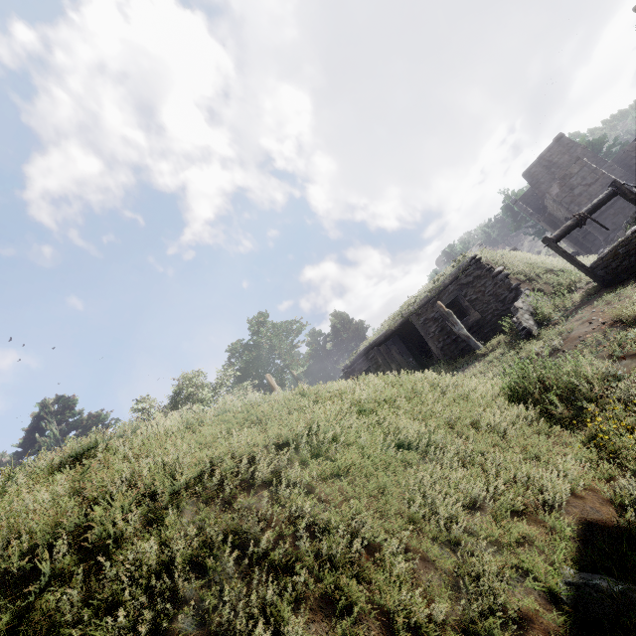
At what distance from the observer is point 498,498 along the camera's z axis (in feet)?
9.07

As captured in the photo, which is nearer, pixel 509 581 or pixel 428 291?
pixel 509 581

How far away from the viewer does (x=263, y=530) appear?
2.30 m

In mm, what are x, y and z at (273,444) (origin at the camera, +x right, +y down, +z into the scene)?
(-428, 1227, 3080)

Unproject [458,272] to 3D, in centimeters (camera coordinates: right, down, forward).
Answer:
(532, -171, 1204)

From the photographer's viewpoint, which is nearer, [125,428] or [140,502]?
[140,502]

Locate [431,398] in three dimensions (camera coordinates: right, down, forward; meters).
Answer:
(1.51, 1.07, 4.22)

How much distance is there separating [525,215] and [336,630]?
174 feet

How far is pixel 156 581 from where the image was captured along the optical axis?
176 centimetres

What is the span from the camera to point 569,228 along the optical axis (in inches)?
330

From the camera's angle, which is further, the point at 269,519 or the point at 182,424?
the point at 182,424

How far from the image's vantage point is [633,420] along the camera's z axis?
3271mm

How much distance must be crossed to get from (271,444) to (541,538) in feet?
7.46

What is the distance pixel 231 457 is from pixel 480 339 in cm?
1143

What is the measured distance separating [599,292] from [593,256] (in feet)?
27.0

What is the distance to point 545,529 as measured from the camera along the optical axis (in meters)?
2.54

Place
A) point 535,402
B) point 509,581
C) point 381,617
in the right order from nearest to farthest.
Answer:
point 381,617 < point 509,581 < point 535,402

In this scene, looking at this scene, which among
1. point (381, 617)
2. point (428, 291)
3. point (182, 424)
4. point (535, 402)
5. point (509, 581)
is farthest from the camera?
point (428, 291)

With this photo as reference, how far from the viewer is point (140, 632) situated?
1.65 meters

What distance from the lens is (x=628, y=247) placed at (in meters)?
7.23

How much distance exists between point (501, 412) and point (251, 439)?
324 centimetres

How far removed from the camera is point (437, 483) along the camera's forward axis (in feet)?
9.46

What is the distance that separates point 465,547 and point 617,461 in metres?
1.86
